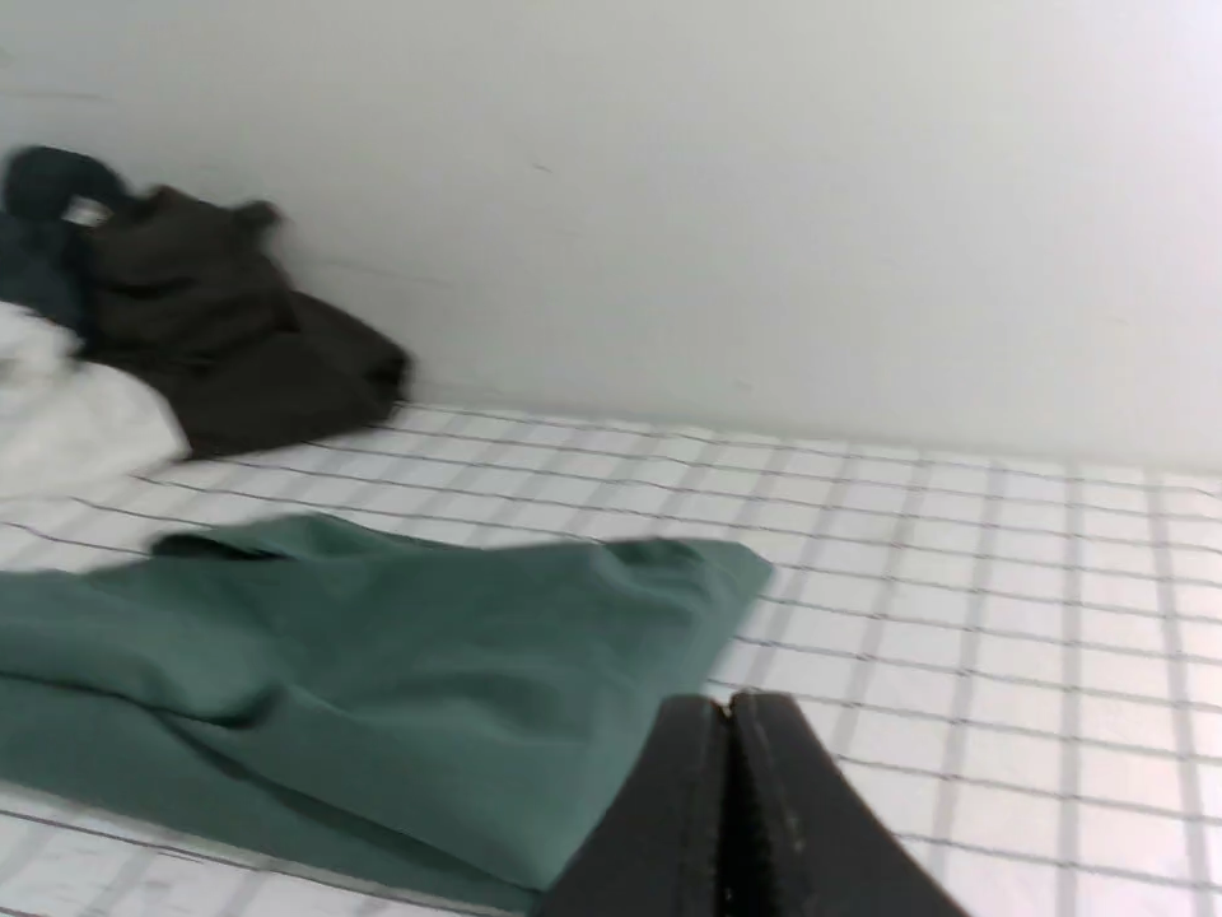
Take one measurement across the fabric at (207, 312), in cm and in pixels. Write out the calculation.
True size ≈ 21.8 cm
Edges: (117, 213), (320, 436)
Apparent size = √((320 − 117)² + (436 − 213)²) = 302 px
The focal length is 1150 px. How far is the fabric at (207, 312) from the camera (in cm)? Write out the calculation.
Distance from the camera = focal length × true size ÷ apparent size = 1150 × 21.8 ÷ 302 = 83.0 cm
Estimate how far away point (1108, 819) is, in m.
0.47
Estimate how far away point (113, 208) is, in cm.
87.7
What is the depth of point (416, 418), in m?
0.86
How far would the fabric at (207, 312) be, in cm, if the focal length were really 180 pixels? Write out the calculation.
Distance from the camera = focal length × true size ÷ apparent size = 180 × 21.8 ÷ 302 = 13.0 cm
